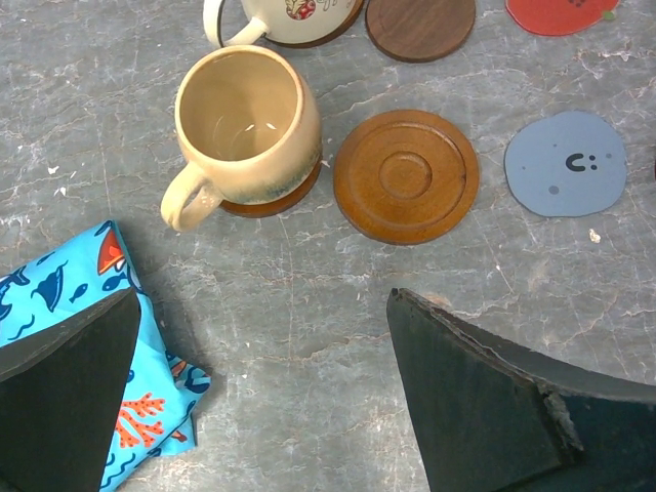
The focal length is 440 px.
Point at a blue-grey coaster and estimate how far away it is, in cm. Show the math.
Position in the image: (566, 158)
Opposite edges: (507, 180), (625, 151)
Size in the image = √((625 - 507)² + (180 - 151)²) = 122 px
Real size ≈ 8.6 cm
Depth = focal length · real size / size in the image = 440 · 8.6 / 122 = 31.0 cm
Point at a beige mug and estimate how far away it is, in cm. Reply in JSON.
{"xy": [245, 105], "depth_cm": 33.6}
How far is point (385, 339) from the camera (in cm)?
32.8
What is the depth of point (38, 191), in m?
0.409
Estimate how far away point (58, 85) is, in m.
0.431
